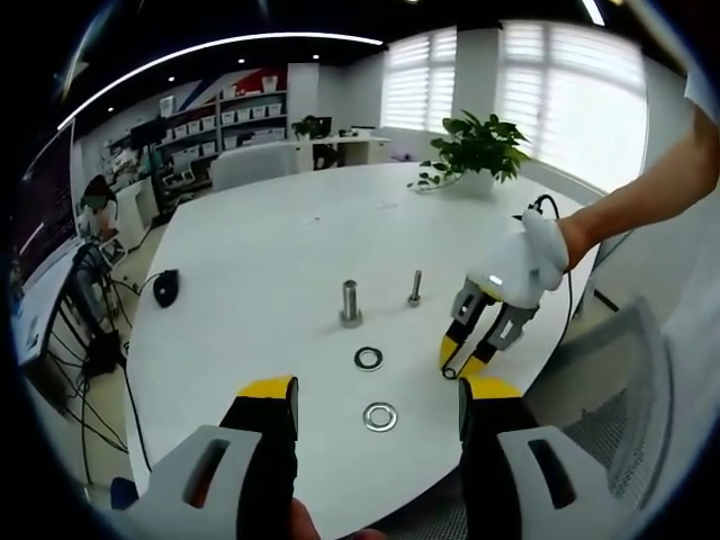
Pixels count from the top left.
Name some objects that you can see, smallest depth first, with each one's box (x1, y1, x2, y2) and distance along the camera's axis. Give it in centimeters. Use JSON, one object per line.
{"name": "metal washer", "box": [363, 402, 397, 432], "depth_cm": 21.7}
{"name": "metal bolt", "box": [340, 280, 362, 328], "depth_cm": 32.2}
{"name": "metal bolt", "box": [407, 270, 422, 307], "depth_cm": 36.2}
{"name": "green potted plant", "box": [408, 110, 529, 196], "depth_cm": 77.3}
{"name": "white office chair", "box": [209, 143, 298, 192], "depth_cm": 89.7}
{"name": "white storage box", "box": [262, 75, 278, 93], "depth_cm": 270.9}
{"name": "white storage box", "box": [236, 108, 251, 122], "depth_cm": 277.4}

